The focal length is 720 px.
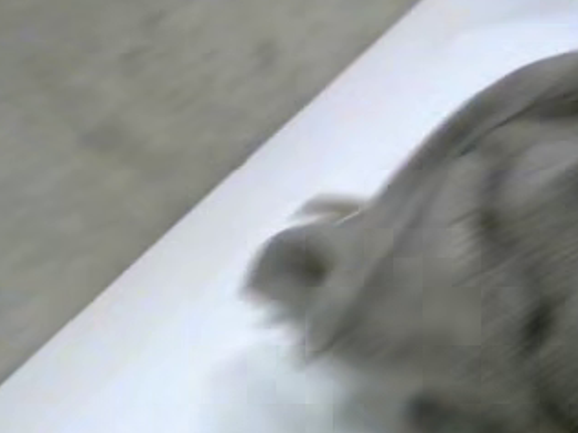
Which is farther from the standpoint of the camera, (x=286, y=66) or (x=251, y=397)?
(x=286, y=66)

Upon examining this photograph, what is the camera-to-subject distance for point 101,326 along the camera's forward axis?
600 millimetres

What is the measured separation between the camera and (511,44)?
1.736 ft

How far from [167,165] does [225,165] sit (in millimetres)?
61

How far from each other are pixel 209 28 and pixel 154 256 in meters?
0.232

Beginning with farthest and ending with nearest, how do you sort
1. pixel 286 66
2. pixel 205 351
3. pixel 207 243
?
pixel 286 66 > pixel 207 243 > pixel 205 351

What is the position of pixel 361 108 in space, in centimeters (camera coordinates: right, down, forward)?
(6.4, -9.6, 63.0)

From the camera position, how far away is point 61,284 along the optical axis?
666 millimetres

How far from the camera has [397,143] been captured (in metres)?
0.514

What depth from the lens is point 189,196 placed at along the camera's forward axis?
71.3cm

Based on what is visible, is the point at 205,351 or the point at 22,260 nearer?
the point at 205,351

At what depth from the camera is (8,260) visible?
2.106 feet

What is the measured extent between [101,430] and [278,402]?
0.475 feet

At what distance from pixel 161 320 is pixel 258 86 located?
0.994 ft

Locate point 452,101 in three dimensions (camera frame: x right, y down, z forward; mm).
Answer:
(119, -84, 514)

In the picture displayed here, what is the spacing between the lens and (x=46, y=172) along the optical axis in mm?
649

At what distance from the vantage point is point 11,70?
0.627 meters

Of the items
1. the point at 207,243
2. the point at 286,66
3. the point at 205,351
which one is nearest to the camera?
the point at 205,351

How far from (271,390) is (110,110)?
0.387 m

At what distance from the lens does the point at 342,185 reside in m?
0.514

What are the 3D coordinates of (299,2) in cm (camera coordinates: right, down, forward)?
(1.1, -22.8, 74.9)

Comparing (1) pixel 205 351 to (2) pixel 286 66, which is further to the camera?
(2) pixel 286 66

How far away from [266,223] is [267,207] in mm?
30
